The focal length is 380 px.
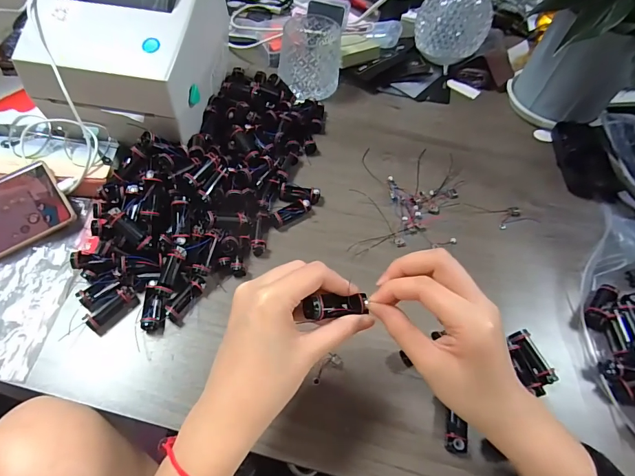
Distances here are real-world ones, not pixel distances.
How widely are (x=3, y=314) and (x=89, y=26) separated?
30.0 cm

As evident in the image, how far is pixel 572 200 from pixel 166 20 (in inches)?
20.05

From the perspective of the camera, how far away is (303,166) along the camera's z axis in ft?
1.593

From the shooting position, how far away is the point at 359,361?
359mm

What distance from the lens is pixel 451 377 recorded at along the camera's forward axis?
0.255 metres

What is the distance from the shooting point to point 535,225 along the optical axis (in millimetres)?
471

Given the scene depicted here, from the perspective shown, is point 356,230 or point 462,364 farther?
point 356,230

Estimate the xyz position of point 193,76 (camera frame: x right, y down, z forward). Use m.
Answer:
(-0.137, -0.178, 0.412)

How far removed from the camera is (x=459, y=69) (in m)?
0.607

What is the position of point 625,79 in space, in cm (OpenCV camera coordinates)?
(34.8, -18.1, 47.2)

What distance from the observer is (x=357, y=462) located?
324mm

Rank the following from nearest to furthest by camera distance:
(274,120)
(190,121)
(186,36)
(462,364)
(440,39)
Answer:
1. (462,364)
2. (186,36)
3. (190,121)
4. (274,120)
5. (440,39)

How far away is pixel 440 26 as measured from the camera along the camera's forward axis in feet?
1.853

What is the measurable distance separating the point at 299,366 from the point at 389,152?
1.160 ft

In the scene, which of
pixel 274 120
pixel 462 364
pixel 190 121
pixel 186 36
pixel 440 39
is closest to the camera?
pixel 462 364

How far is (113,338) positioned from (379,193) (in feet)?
1.074

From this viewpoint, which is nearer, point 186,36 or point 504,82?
point 186,36

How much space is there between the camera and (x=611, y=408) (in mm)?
364

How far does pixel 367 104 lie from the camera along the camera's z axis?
0.565 metres

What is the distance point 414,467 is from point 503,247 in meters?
0.252

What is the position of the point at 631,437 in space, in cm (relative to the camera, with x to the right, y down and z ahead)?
(26.6, 17.1, 35.4)

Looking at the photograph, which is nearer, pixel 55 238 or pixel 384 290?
pixel 384 290

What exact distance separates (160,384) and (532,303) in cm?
37.6
